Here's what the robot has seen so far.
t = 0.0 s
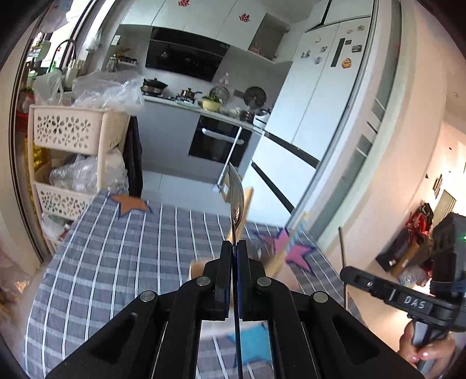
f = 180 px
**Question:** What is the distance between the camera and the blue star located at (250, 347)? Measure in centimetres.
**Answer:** 23.6

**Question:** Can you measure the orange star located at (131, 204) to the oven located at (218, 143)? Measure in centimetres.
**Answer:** 153.2

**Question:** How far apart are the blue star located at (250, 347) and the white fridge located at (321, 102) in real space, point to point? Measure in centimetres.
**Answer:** 110.3

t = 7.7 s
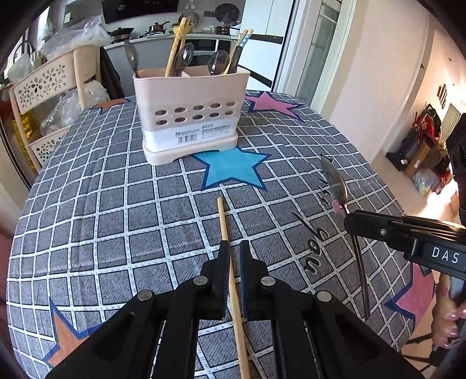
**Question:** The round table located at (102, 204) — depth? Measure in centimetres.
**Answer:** 19.0

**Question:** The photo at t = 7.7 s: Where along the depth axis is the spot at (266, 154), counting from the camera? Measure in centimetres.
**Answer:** 30.0

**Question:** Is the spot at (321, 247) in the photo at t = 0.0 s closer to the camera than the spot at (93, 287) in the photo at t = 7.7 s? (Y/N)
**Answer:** N.

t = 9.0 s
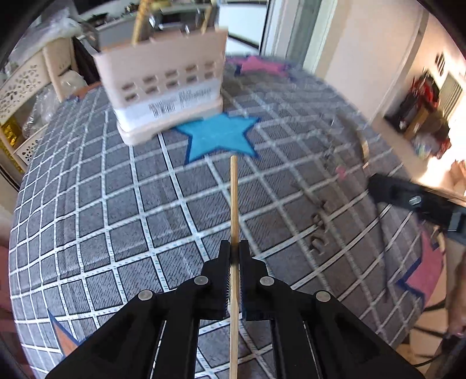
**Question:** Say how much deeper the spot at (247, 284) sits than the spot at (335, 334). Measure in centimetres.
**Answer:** 3.6

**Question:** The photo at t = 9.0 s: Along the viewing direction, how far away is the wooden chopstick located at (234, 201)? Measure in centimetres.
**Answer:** 13.5

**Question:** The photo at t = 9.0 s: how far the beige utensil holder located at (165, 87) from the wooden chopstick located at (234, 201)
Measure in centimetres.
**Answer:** 15.4

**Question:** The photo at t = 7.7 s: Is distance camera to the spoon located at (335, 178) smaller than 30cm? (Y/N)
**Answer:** Y.

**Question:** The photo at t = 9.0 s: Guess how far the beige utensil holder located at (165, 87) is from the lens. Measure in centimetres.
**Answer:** 16.5

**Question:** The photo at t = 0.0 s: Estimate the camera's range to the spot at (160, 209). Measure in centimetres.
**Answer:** 47.7

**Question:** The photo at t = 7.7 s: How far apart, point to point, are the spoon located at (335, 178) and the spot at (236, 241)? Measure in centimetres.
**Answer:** 12.3

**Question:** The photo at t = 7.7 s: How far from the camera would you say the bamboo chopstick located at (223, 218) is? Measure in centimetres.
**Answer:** 20.2

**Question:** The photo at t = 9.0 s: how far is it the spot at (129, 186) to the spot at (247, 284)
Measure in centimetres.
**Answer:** 16.5

